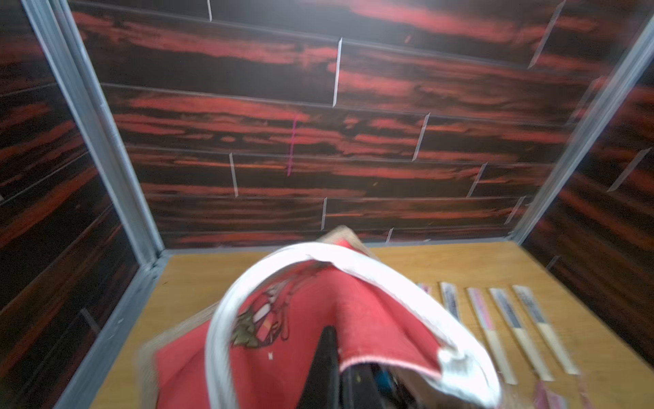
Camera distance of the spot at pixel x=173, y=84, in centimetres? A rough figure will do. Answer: It's about 42 centimetres away.
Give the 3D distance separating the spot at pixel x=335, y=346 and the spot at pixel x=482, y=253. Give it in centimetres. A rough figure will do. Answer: About 84 centimetres.
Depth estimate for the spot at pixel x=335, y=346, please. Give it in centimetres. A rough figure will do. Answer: The spot at pixel x=335, y=346 sits about 8 centimetres away.
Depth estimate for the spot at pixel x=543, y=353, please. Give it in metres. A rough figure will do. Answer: It's 0.51 metres away.
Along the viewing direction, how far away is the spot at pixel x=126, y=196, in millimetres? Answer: Roughly 509 millimetres from the viewpoint.
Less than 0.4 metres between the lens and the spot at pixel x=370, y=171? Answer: no
